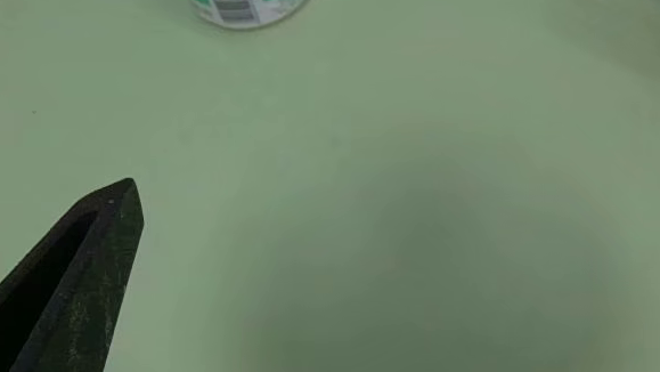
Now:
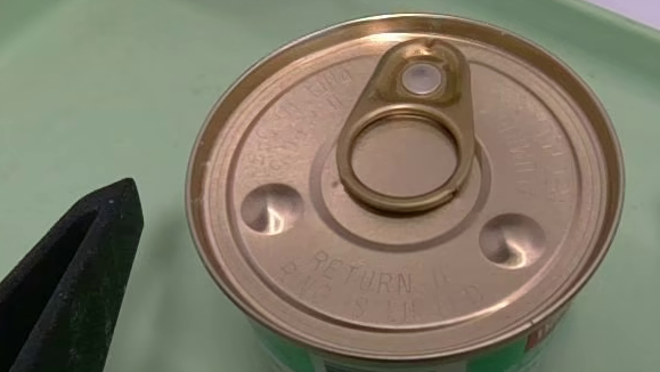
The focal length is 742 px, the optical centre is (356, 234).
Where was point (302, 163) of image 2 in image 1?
out of view
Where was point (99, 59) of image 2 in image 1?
out of view
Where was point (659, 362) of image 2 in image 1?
out of view
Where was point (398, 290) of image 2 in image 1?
out of view
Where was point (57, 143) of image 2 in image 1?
out of view
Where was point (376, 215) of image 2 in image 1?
out of view
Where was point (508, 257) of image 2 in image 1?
out of view
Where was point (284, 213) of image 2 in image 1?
out of view
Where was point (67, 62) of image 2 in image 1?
out of view
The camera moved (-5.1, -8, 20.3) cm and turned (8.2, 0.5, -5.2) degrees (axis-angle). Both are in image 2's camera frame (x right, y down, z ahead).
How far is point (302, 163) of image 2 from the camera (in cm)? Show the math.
Same point in image 1: out of view, so can't triangulate
Depth ≈ 12.1 cm
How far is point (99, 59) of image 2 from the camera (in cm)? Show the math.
Same point in image 1: out of view, so can't triangulate
Depth ≈ 19.0 cm
